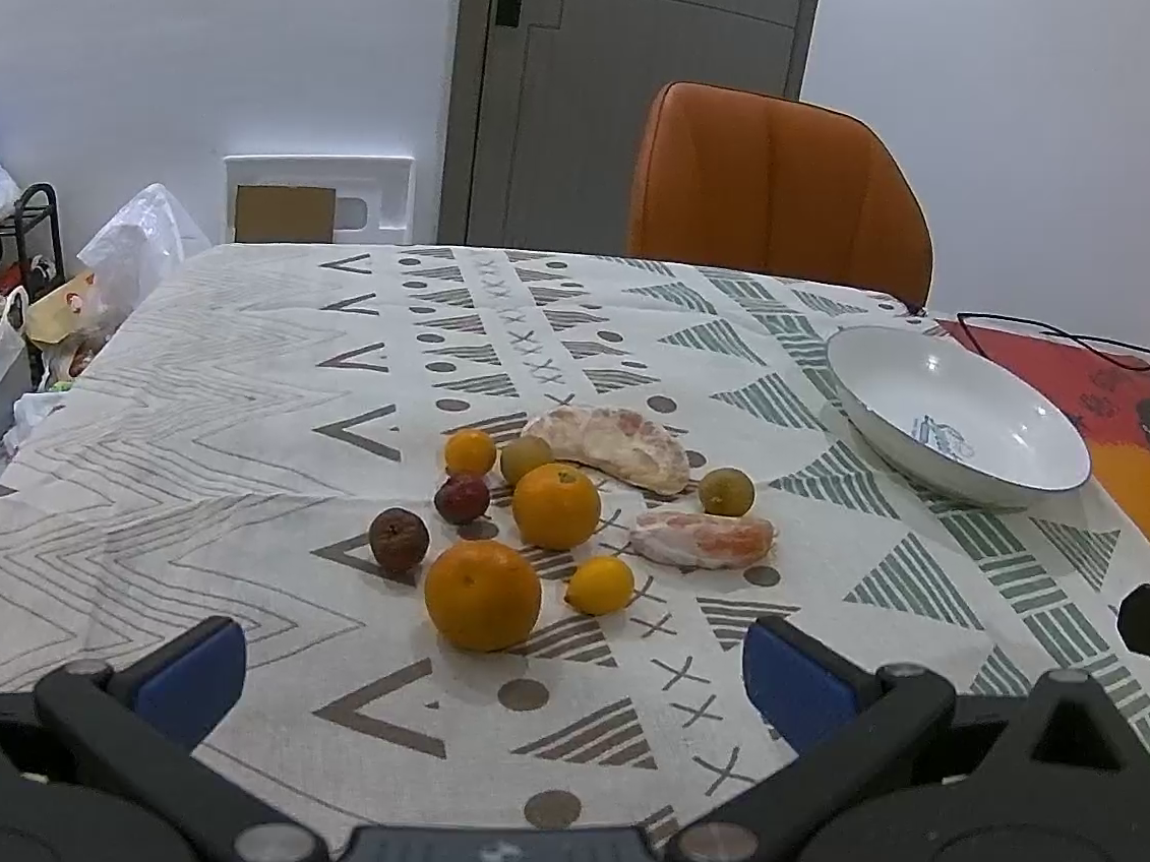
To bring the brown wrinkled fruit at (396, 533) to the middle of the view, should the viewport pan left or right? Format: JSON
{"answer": "left"}
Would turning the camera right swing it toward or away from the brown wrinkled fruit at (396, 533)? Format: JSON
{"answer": "away from"}
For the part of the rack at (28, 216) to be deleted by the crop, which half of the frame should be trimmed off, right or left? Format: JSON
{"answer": "left"}
